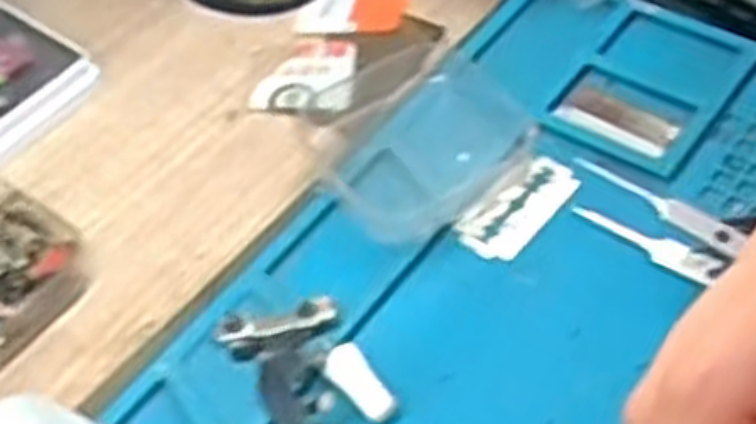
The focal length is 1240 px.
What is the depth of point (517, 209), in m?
0.379
